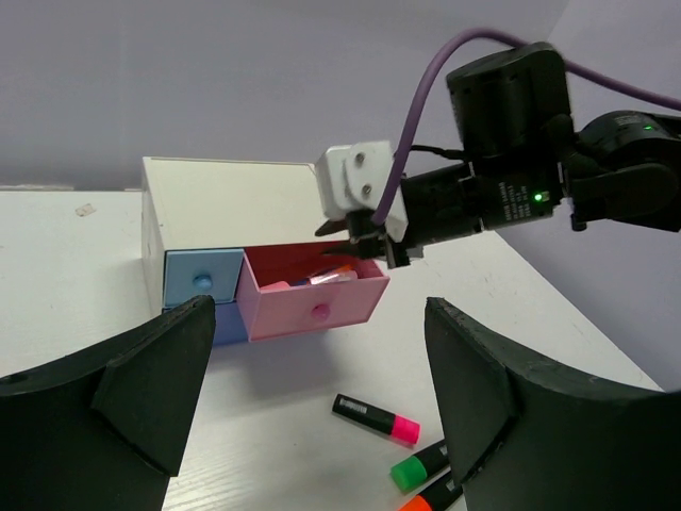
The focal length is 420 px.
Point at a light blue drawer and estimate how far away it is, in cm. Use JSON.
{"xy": [195, 272], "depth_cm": 41.7}
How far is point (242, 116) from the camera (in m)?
0.729
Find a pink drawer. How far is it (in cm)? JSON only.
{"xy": [272, 313], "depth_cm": 42.1}
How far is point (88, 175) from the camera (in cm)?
69.0
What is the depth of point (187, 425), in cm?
12.5
